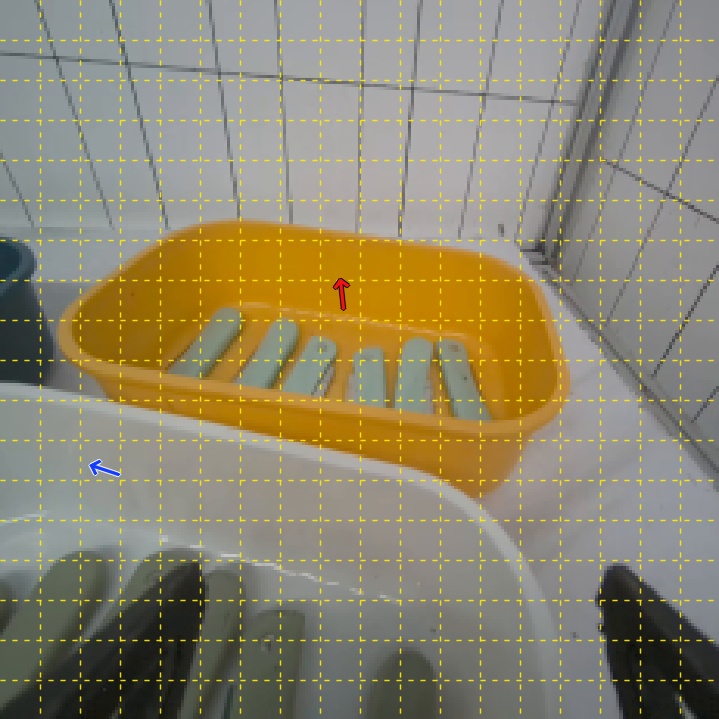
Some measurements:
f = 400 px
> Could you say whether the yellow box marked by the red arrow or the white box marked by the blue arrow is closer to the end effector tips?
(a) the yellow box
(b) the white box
b
